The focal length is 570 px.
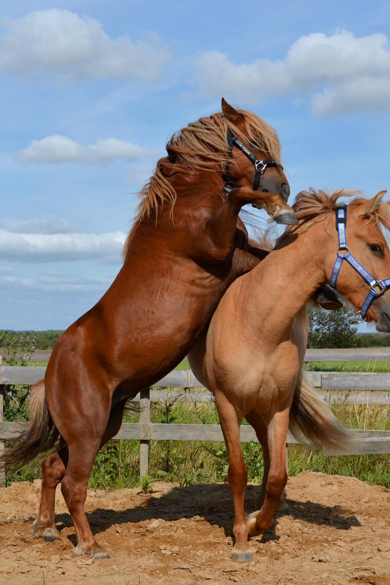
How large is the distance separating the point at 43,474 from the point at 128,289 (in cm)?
176

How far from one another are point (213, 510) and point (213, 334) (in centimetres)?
197

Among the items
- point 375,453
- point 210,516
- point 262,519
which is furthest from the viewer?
point 375,453

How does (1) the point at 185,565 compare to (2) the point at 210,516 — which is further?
(2) the point at 210,516

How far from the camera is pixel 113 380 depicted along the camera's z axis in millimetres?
4387

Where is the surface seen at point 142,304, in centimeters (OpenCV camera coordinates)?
(-39, 9, 426)

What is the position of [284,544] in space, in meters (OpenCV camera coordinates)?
(0.68, 1.93, 4.35)

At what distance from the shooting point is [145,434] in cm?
647

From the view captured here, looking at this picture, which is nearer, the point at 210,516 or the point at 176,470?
the point at 210,516

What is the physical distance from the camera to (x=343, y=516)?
5.18 m

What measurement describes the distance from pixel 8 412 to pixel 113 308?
3392 millimetres

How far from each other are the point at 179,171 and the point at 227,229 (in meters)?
0.76

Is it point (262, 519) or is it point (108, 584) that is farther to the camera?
point (262, 519)

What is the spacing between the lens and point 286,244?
3.98 meters

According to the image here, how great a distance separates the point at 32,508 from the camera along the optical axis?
5586 millimetres

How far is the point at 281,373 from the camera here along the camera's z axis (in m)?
3.98

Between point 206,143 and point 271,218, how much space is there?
0.88 metres

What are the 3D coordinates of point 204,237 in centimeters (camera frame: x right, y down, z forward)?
(7, -40, 414)

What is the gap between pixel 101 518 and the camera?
5211mm

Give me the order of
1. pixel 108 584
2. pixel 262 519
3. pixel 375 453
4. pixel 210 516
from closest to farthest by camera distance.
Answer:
1. pixel 108 584
2. pixel 262 519
3. pixel 210 516
4. pixel 375 453

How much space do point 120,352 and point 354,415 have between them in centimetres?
418

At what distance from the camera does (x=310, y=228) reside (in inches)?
153

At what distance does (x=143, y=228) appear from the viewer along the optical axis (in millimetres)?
4496
